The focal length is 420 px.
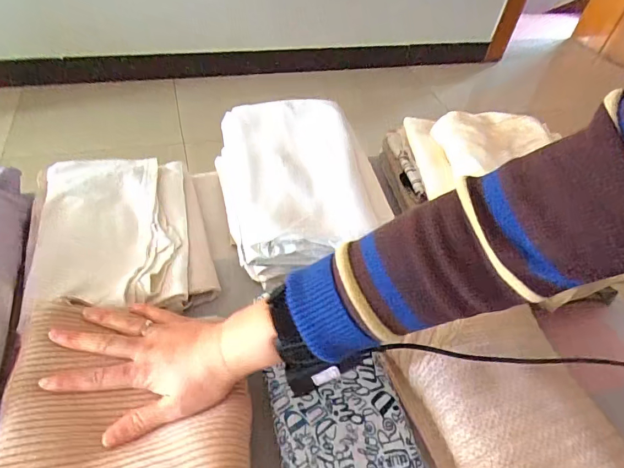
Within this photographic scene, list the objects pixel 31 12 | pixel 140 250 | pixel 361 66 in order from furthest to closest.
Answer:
pixel 361 66 → pixel 31 12 → pixel 140 250

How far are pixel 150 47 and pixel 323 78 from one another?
2.695 feet

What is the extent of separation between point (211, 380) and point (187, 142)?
46.81 inches

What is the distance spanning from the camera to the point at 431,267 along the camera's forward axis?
11.52 inches

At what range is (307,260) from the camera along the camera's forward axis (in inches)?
19.10

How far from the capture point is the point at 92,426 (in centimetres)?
33.8

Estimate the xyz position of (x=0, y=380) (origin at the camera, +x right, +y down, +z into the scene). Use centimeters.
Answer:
(-29.6, 13.9, 39.5)

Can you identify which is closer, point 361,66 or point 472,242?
point 472,242

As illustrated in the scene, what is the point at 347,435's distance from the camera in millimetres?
379

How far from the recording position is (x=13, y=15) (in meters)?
1.337

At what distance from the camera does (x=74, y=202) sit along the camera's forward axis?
518 mm

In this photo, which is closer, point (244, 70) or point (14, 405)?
point (14, 405)

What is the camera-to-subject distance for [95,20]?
53.64 inches

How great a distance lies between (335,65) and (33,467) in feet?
6.273

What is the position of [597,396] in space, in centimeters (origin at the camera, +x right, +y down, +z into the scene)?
(31.3, 17.7, 45.4)

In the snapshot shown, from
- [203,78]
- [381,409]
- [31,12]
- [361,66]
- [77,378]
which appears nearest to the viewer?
[77,378]

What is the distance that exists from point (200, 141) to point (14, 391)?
3.831 feet

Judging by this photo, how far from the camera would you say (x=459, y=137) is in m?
0.576

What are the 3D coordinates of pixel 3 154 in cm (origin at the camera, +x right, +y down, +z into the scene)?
(-102.5, -26.3, 138.2)

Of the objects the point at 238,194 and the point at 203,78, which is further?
the point at 203,78

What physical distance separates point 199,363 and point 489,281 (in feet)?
0.776

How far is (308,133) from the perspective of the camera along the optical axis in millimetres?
580

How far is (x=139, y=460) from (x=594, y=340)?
0.552 metres
